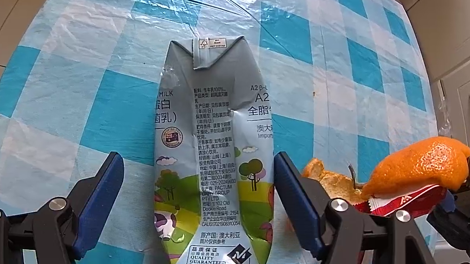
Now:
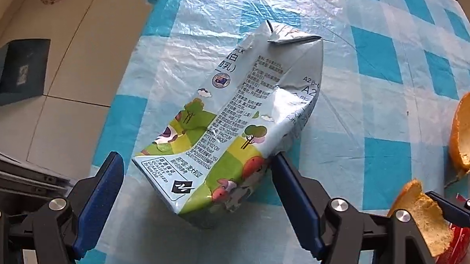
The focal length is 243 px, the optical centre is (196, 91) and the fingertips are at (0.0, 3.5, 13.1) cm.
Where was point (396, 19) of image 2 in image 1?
[320, 5]
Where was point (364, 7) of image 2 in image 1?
out of view
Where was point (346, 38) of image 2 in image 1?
[253, 12]
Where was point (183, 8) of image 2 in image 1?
out of view
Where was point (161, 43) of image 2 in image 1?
[65, 2]
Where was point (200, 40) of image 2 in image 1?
[99, 1]
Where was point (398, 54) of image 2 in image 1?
[313, 36]
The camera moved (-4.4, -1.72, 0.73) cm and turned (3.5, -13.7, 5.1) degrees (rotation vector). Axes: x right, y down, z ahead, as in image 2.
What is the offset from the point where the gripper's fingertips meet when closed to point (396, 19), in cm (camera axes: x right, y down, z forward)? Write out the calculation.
Match in image 1: (320, 5)
Lens distortion: too large to triangulate
Depth by eye ≈ 19.7 cm
Right of the camera ≈ 22.8 cm
Down from the camera ≈ -8.2 cm
Offset = (right, down, depth) - fingertips = (22.8, -8.2, 19.7) - (0.0, 3.5, 13.1) = (22.8, -11.7, 6.6) cm
Between the fingers? no
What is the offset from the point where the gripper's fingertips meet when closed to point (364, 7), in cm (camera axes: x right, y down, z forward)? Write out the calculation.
Match in image 1: out of view, so can't triangulate
Depth by eye ≈ 20.5 cm
Right of the camera ≈ 18.1 cm
Down from the camera ≈ -9.1 cm
Offset = (right, down, depth) - fingertips = (18.1, -9.1, 20.5) - (0.0, 3.5, 13.1) = (18.1, -12.6, 7.4) cm
Between the fingers? no
